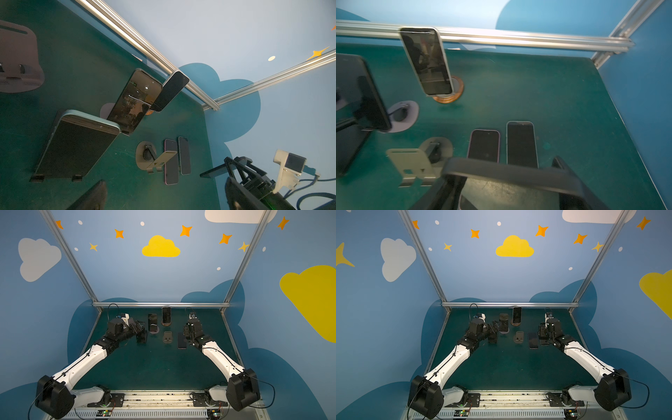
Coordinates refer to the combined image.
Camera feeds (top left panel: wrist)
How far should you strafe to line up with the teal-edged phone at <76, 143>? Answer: Left by 12.0 centimeters
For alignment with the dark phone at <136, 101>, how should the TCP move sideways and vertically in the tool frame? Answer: Left by 5.8 centimeters / up by 0.2 centimeters
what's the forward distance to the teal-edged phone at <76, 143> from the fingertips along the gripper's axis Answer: About 6.8 centimeters
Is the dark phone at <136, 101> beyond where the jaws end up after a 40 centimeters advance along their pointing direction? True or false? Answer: False
